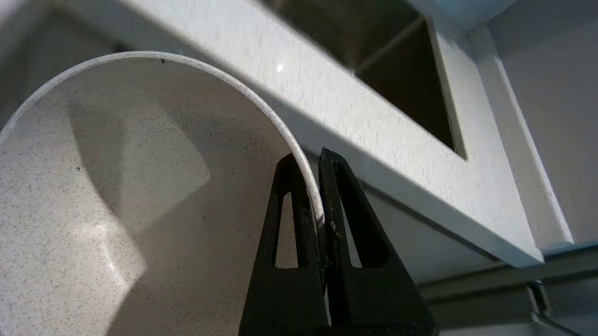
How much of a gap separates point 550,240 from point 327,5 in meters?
0.593

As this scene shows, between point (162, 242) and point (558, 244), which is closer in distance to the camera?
point (162, 242)

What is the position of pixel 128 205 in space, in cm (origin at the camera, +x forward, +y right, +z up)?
(17.6, -8.9, -1.9)

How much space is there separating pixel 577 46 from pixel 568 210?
291mm

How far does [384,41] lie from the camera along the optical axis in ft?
2.608

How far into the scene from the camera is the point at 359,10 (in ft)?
2.461

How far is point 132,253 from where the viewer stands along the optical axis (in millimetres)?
175

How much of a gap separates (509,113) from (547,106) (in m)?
0.063

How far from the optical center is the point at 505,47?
2.383 ft

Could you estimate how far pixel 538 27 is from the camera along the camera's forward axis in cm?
68.1

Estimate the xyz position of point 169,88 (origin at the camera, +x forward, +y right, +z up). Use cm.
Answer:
(14.6, -5.5, 3.4)

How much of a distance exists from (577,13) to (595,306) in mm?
491

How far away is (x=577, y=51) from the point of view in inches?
23.55

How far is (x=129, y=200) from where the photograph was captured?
0.176 meters

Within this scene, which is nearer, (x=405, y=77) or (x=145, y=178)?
(x=145, y=178)

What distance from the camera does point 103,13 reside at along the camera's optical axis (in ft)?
0.906

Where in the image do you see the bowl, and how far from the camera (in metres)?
(123, 209), 0.176 metres

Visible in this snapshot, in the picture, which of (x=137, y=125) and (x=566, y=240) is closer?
(x=137, y=125)
